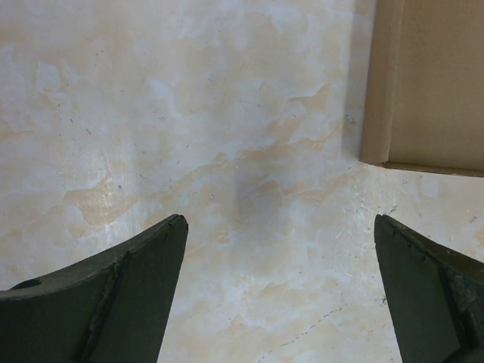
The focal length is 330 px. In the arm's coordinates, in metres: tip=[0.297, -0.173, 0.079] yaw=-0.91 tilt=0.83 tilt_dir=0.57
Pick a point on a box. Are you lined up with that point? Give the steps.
Box: at (479, 102)
Spot straight below the gripper: (269, 206)
Offset right in the image: about 0.143 m
Offset up in the image: about 0.070 m
Image right, in the arm's axes = (cos(yaw), sin(yaw)) = (cos(-0.91), sin(-0.91)) = (0.614, -0.790)
Image up, in the arm's axes = (-sin(yaw), cos(yaw)) = (0.790, 0.614)
Move = offset right * image right + offset up * image up = 0.143 * (0.614, -0.790) + 0.070 * (0.790, 0.614) = (0.143, -0.070) m
Goal = tip + move = (0.297, -0.173) + (0.143, -0.070) = (0.440, -0.243) m
Length of the move = sqrt(0.143^2 + (-0.070)^2) = 0.159 m
Lined up (within 0.02 m)? 0.159 >= 0.02, so no
